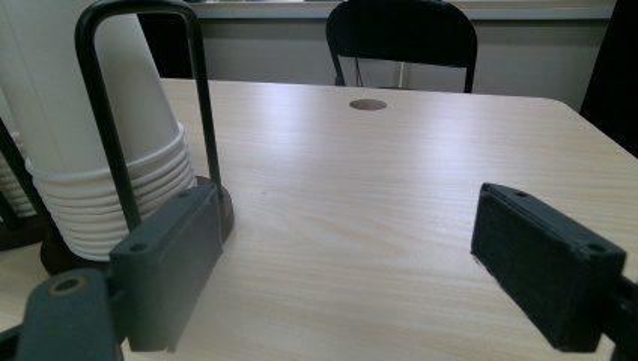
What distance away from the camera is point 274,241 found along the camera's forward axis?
0.665 ft

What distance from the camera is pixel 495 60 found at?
135.4 cm

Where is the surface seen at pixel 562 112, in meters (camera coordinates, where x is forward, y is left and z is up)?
(0.396, -0.298, 0.083)

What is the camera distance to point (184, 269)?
0.074 metres

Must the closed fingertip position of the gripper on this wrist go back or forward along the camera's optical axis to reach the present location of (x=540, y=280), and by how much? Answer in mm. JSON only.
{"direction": "back", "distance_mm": 40}

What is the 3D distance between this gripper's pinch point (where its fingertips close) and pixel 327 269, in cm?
8.2

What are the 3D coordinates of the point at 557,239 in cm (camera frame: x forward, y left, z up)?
(6.8, -5.0, -1.2)

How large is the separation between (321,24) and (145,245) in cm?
158.8

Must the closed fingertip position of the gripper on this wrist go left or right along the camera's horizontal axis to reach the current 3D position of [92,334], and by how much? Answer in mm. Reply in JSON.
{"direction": "left", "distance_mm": 42}

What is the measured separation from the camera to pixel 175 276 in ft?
0.229

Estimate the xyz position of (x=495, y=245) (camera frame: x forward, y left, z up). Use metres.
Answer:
(0.089, -0.048, -0.018)

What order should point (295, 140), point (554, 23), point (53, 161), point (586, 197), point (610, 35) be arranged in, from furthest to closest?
point (554, 23) > point (610, 35) > point (295, 140) > point (586, 197) > point (53, 161)

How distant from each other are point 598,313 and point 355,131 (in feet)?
0.987

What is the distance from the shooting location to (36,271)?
0.183 m

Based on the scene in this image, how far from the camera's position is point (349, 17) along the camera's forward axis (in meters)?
0.936

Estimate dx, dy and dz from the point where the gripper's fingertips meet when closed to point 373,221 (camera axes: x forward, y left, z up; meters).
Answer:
(0.105, -0.028, -0.021)

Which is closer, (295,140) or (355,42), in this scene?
(295,140)

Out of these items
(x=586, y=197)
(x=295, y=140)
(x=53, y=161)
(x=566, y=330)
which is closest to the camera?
(x=566, y=330)

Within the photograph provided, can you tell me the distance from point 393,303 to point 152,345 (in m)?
0.122

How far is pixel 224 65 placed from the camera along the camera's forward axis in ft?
5.602

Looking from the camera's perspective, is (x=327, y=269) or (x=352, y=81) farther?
(x=352, y=81)

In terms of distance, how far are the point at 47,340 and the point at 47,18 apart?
132 mm

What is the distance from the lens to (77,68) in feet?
0.435

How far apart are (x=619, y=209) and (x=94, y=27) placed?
318 millimetres

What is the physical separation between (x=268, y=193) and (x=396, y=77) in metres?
1.396

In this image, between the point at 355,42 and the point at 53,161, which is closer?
the point at 53,161

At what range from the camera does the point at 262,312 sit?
158 mm
